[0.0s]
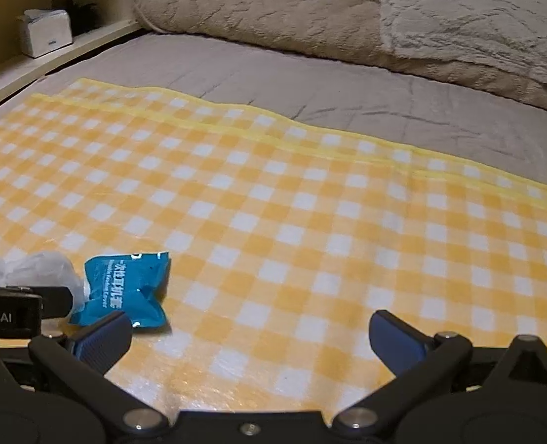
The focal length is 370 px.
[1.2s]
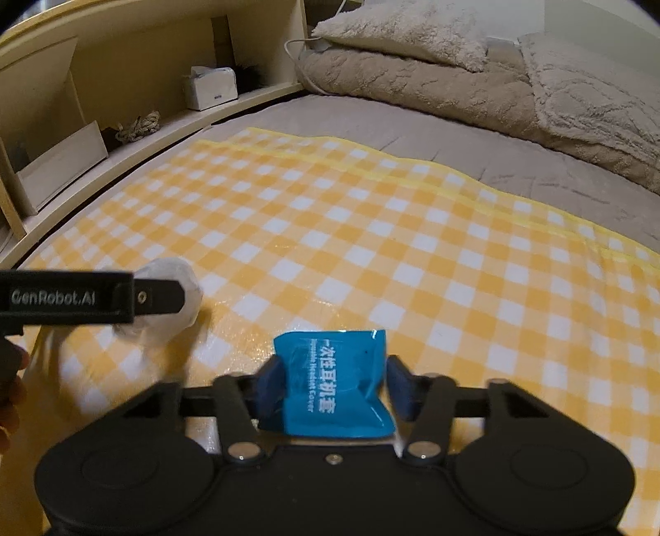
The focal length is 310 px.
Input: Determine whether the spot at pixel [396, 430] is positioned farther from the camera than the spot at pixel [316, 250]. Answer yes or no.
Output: No.
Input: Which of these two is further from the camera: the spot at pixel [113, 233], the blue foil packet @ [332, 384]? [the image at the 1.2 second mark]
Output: spot at pixel [113, 233]
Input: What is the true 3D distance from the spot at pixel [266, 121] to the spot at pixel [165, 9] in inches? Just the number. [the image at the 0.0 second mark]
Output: 18.1
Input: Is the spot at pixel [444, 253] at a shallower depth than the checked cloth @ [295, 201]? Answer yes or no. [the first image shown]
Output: Yes.
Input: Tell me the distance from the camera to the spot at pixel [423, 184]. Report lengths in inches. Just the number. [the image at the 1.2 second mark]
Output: 11.5
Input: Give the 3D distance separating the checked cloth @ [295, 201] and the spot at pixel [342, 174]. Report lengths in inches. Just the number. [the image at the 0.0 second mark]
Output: 2.3
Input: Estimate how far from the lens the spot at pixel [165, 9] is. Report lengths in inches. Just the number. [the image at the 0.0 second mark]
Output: 25.4
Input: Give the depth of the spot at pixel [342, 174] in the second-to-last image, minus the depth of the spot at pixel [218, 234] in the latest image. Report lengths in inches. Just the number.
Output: 3.7
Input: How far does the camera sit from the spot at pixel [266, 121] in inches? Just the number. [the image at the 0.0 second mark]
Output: 15.9
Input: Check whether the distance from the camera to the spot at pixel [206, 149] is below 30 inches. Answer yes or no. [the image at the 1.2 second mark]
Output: Yes.
